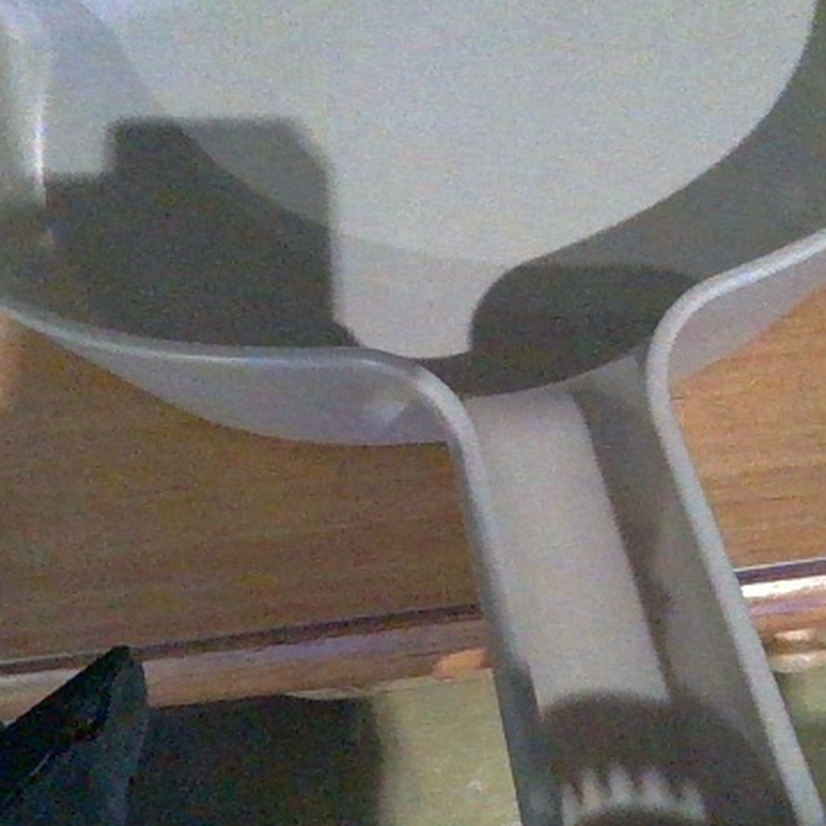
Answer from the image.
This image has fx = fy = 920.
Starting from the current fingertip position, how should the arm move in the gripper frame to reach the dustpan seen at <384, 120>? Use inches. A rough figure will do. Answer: 1 inch left; 1 inch up; 6 inches forward
